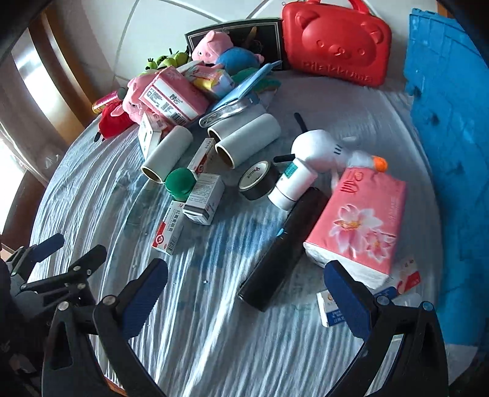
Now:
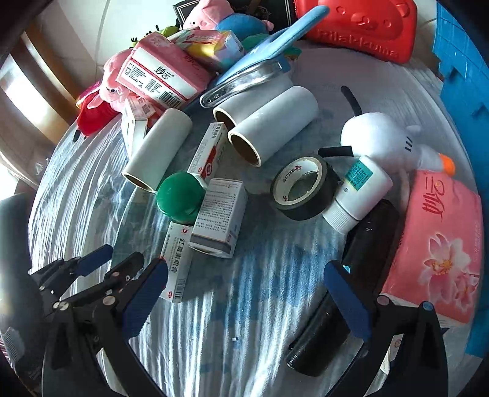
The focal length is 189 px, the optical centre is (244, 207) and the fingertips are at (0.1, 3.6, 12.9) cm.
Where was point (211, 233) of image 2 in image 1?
[197, 203]
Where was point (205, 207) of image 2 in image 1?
[195, 189]
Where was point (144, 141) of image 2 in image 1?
[157, 147]
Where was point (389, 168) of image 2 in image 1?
[320, 166]
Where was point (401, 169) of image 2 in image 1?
[332, 168]
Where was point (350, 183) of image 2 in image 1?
[285, 176]
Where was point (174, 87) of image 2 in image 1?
[182, 110]
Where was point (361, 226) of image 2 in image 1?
[297, 204]
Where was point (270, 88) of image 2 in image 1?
[245, 115]
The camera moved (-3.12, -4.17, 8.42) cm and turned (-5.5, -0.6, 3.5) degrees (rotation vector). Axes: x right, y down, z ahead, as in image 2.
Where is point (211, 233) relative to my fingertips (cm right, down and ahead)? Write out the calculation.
Match in image 1: (197, 203)
Lens distortion: small
Without the rotation = (197, 203) rotated by (5.5, 0.6, -3.5) degrees = (198, 188)
Parallax in y = 188 - 233 = -45 px
Pixels from centre = 188 - 207 = -19 px
Depth = (focal length · move down - pixels from centre · move ahead) / parallax = (189 · (-4.17) - (-19) · 8.42) / (-45) = (-788.13 - (-159.98)) / (-45) = -628.15 / (-45) = 14.0 cm
Right of the camera = (x - centre x) · depth / focal length = (211 - 244) · 14.0 / 189 = -2.4 cm
Down from the camera = (y - centre y) · depth / focal length = (233 - 207) · 14.0 / 189 = 1.9 cm
From the fingertips = (right, down, depth) - fingertips = (-2.4, 1.9, 14.0) - (0.1, 3.6, 12.9) = (-2.5, -1.7, 1.1) cm
Between the fingers? maybe
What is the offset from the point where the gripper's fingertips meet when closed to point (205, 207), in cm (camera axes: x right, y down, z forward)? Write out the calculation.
Match in image 1: (195, 189)
Lens distortion: small
Without the rotation = (195, 189) rotated by (5.5, 0.6, -3.5) degrees = (195, 174)
Parallax in y = 174 - 207 = -33 px
Pixels from centre = 174 - 207 = -33 px
Depth = (focal length · move down - pixels from centre · move ahead) / parallax = (189 · (-4.17) - (-33) · 8.42) / (-33) = (-788.13 - (-277.86)) / (-33) = -510.27 / (-33) = 15.5 cm
Right of the camera = (x - centre x) · depth / focal length = (205 - 244) · 15.5 / 189 = -3.2 cm
Down from the camera = (y - centre y) · depth / focal length = (207 - 207) · 15.5 / 189 = 0.0 cm
From the fingertips = (right, down, depth) - fingertips = (-3.2, 0.0, 15.5) - (0.1, 3.6, 12.9) = (-3.3, -3.6, 2.6) cm
Between the fingers? no
